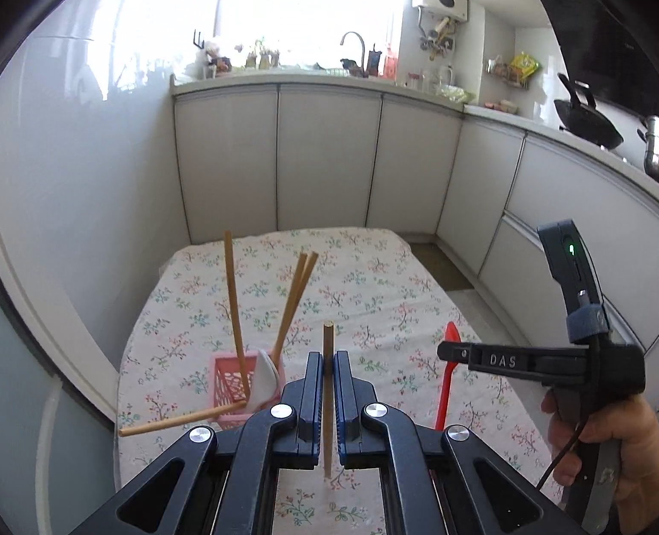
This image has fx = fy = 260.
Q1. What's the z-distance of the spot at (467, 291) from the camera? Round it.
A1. Depth: 1.08 m.

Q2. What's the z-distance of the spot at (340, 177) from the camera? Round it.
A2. Depth: 1.06 m.

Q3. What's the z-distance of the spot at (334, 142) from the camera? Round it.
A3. Depth: 0.97 m.

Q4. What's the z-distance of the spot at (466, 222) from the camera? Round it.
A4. Depth: 1.08 m.

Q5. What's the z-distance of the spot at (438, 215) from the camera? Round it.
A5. Depth: 1.27 m.

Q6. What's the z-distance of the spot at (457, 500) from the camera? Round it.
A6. Depth: 0.04 m.

